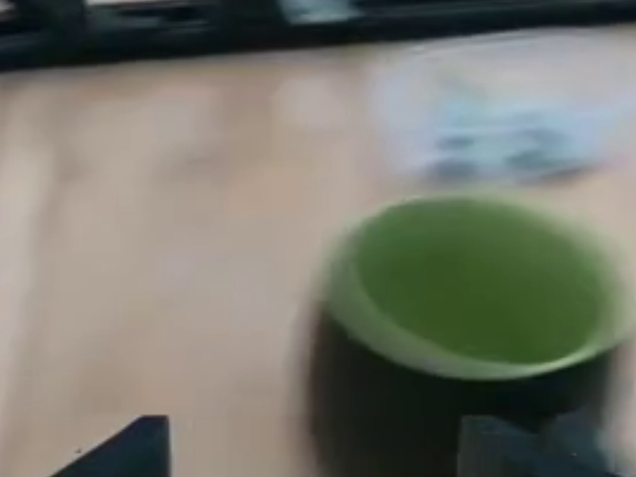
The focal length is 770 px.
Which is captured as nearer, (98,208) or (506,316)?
(506,316)

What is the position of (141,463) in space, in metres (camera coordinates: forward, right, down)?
(0.084, -0.020, 0.026)

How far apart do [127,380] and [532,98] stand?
1.125 feet

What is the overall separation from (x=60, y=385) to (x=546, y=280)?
207mm

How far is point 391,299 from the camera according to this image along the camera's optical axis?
0.865 ft

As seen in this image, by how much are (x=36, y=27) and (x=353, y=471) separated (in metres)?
0.473

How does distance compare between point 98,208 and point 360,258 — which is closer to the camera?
point 360,258

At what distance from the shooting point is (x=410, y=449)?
21.4cm

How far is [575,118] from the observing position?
0.518 m

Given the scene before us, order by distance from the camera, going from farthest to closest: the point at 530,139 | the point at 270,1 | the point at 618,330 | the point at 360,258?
1. the point at 270,1
2. the point at 530,139
3. the point at 360,258
4. the point at 618,330

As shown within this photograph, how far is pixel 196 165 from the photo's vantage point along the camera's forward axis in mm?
472

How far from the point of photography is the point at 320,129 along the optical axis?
1.661 feet

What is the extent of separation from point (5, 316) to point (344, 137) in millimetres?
240

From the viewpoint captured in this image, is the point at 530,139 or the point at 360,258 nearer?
the point at 360,258

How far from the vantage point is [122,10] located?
1.998ft

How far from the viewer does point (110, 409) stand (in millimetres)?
319

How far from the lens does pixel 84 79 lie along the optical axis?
1.856 ft

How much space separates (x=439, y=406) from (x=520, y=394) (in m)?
0.021

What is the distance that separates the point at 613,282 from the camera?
0.229 metres

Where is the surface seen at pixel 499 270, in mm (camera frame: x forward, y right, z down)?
(265, 60, 11)

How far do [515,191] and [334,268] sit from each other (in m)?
0.246

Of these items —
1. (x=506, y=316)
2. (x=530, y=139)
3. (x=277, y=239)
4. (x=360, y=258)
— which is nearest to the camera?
(x=360, y=258)

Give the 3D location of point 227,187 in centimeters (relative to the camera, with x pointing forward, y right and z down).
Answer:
(45.3, -5.4, -2.9)
